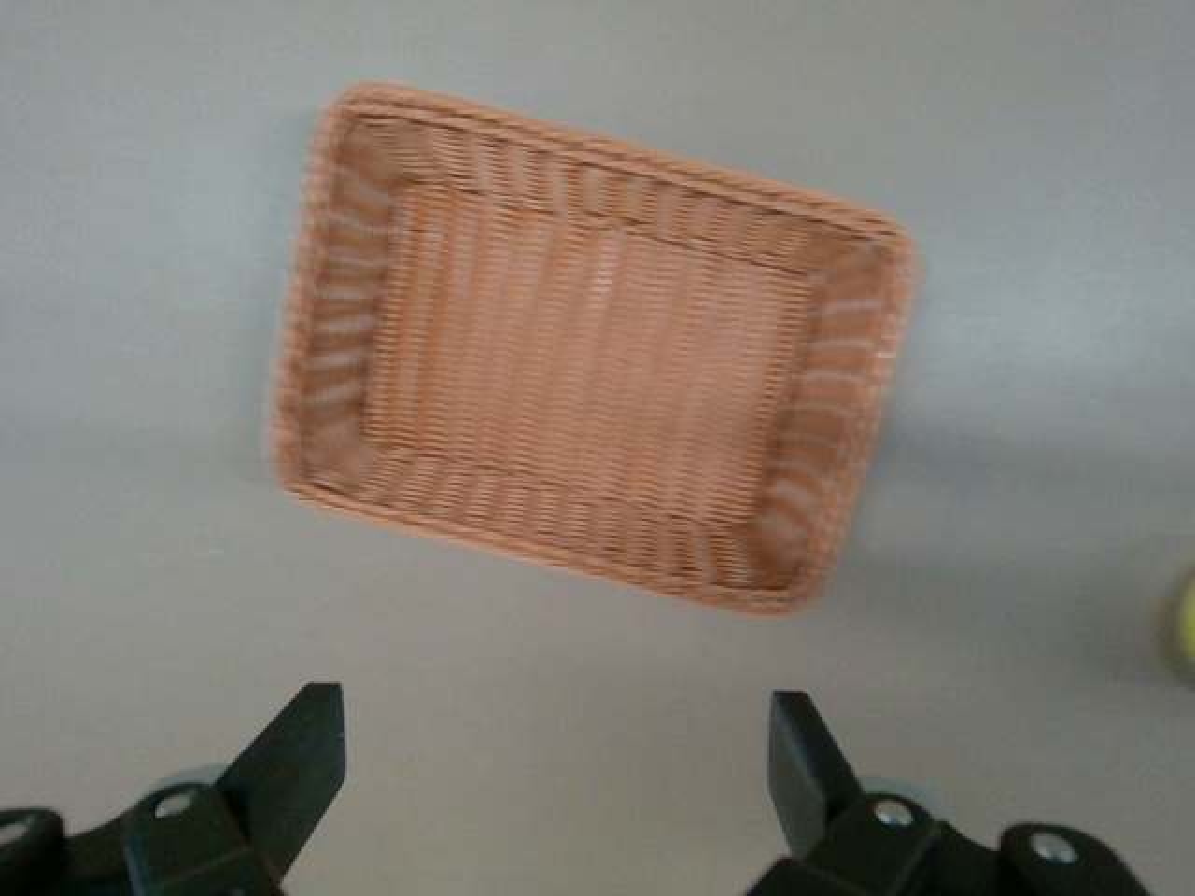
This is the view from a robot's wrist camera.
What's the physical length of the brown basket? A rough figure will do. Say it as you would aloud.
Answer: thirteen inches
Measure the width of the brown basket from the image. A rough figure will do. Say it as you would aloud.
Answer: ten inches
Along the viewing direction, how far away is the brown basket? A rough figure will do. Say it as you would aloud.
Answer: nineteen inches
